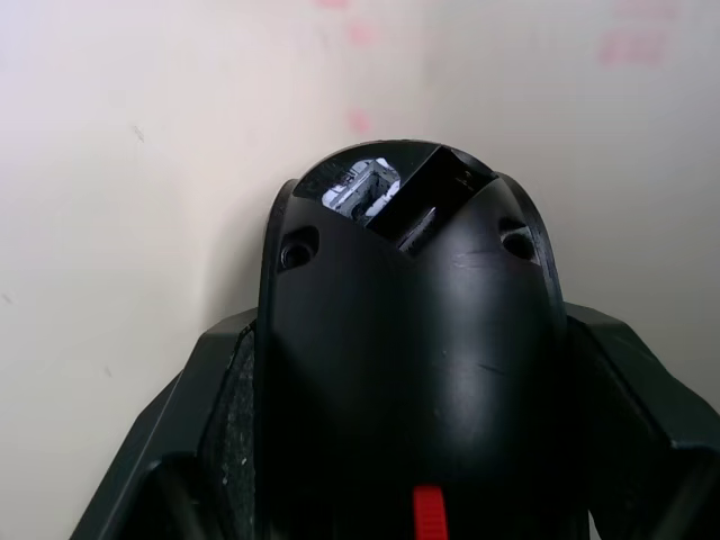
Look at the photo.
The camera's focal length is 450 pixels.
How much distance separates the camera from pixel 450,266? (Unit: centimeters) Tell me briefly. Somewhere near 8.3 centimeters.
How much distance separates the camera from pixel 501,257? (Unit: centimeters) Tell me briefly. Somewhere near 8.5 centimeters.
How much distance separates the camera from pixel 527,322? (Unit: centimeters) Tell me briefly. Somewhere near 8.0 centimeters.
How much distance separates the camera from pixel 465,424? (Unit: centimeters) Tell me briefly. Somewhere near 7.3 centimeters.
How much distance separates the camera from pixel 260,392? (Unit: centimeters) Tell me briefly. Somewhere near 7.6 centimeters.
